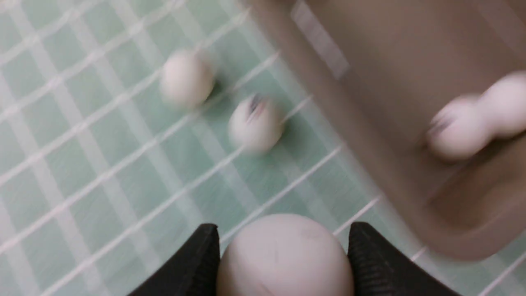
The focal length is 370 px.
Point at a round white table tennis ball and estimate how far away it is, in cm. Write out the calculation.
Location: (284, 260)
Edge pixels: (223, 255), (345, 255)
Size in the image = 345 − 223 = 122 px
Real size ≈ 3.4 cm
Distance from the camera = focal length × real size ÷ size in the image = 370 × 3.4 ÷ 122 = 10.3 cm
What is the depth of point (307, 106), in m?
0.28
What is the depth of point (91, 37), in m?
0.30
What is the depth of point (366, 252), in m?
0.10
